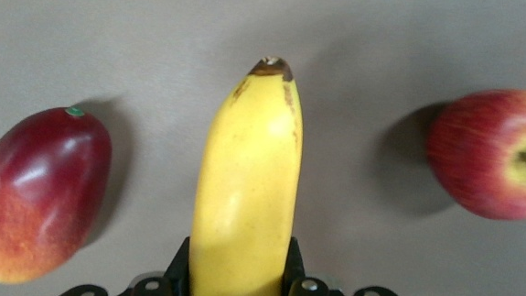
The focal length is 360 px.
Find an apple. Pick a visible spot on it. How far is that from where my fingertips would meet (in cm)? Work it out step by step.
Where the fingertips would meet: at (239, 269), depth ≈ 16.4 cm
Apple: at (492, 153), depth ≈ 17.9 cm
Forward = object depth − fingertip depth = 17.9 − 16.4 = 1.5 cm
Right of the fingertips ≈ 12.8 cm
Down from the fingertips ≈ -5.3 cm
Total distance = √(forward² + right² + down²) = √(1.5² + 12.8² + (-5.3)²) = 13.9 cm
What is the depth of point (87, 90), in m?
0.24
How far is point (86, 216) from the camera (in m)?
0.22
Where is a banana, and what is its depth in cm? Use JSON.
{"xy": [245, 213], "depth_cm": 12.4}
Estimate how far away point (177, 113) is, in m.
0.24
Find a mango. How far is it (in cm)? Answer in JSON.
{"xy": [40, 195], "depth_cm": 19.6}
